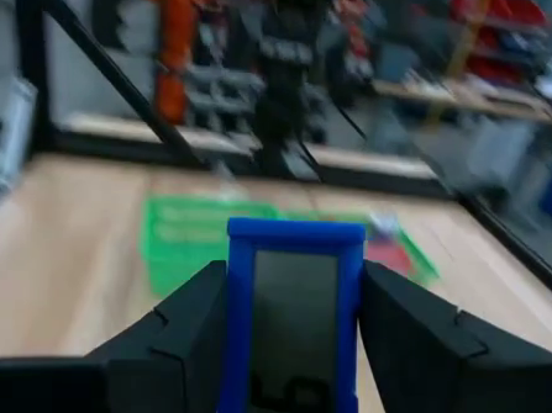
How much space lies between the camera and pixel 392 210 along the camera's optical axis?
670 millimetres

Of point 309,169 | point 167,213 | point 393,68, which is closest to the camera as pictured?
point 167,213

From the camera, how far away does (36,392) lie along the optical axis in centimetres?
3.4

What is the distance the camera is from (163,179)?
1.958 ft

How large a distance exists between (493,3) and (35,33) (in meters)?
5.262

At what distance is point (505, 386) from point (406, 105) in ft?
9.761

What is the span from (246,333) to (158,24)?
2.604 meters

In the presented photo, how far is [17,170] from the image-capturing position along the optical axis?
0.506m

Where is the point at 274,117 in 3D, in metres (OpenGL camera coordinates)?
(-0.003, 0.136, -0.612)

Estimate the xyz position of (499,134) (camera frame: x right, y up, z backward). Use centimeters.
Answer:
(178.7, 57.6, -330.7)

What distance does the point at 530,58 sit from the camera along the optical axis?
4505mm

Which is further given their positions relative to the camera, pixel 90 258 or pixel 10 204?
pixel 10 204

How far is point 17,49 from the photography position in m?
0.503

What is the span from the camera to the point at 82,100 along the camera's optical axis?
2.964 metres

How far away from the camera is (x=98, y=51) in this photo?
0.530 metres

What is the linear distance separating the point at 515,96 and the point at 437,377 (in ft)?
9.916

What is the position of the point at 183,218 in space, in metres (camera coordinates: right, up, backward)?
(-0.108, -0.014, -0.456)

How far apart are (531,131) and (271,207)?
11.091 ft

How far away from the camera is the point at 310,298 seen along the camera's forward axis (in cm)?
9.5

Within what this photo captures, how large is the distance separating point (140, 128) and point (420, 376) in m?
0.710

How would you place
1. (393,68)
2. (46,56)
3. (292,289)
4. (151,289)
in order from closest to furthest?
(292,289) → (151,289) → (46,56) → (393,68)

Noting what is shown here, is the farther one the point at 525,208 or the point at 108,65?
the point at 525,208

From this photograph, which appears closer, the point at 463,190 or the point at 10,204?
the point at 10,204
